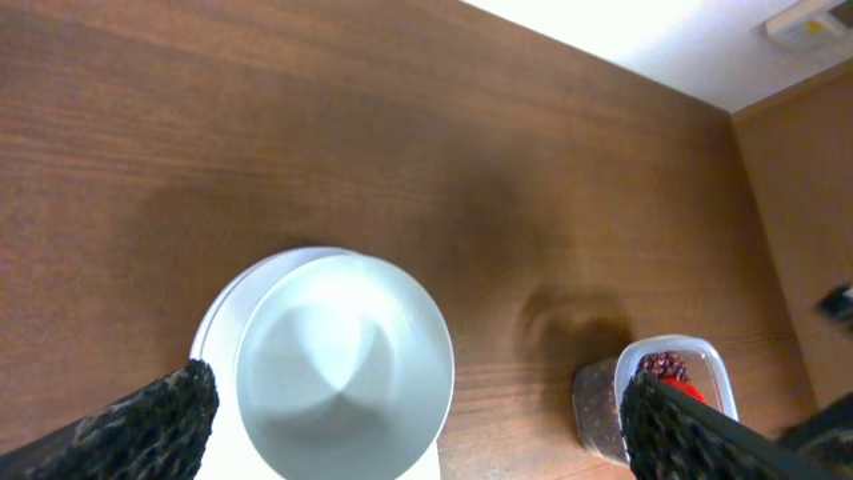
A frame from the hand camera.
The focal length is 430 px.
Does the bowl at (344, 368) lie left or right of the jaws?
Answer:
Left
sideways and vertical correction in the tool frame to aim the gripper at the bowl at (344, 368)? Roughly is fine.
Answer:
50 millimeters to the left and 114 millimeters down
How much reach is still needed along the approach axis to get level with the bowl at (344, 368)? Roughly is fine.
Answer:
132 millimeters
